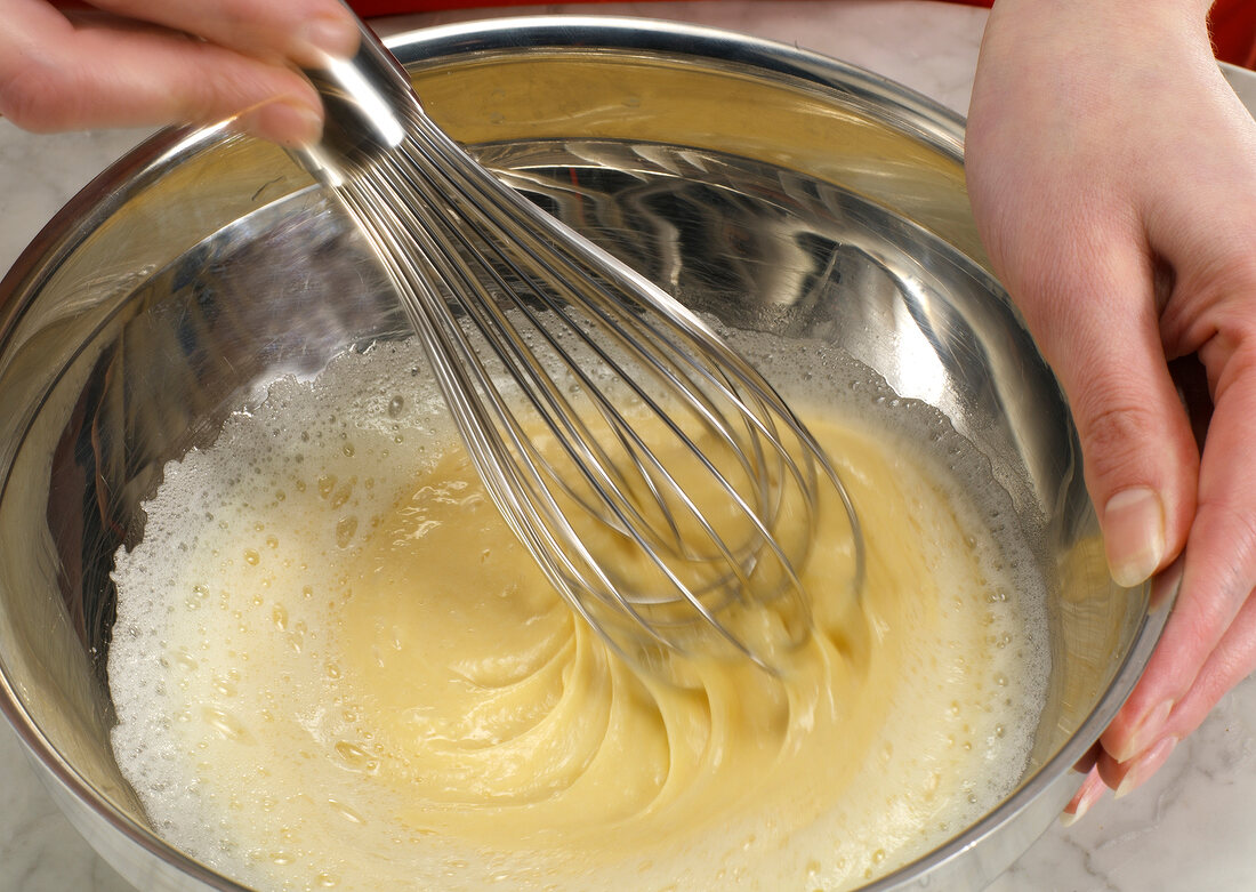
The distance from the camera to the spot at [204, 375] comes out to 0.382m.
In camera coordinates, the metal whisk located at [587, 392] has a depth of 0.348m.
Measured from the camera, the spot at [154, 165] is 0.347m away.
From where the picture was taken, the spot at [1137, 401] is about 0.277m away.
